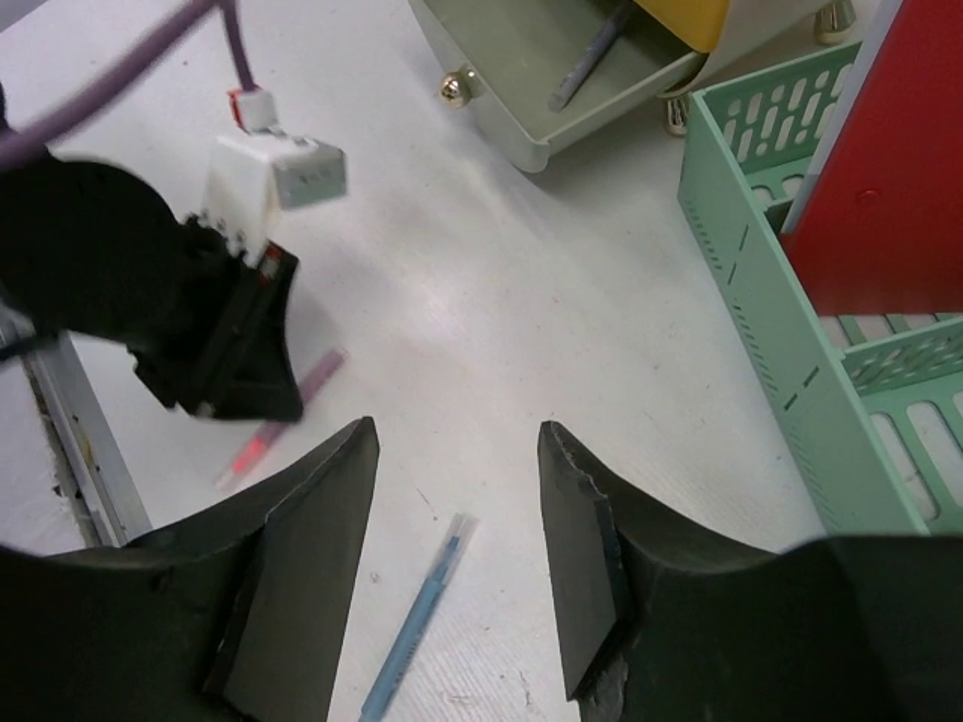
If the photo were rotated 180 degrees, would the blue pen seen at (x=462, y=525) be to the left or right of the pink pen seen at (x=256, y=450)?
Left.
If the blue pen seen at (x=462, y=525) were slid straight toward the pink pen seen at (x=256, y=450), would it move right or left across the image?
Left.
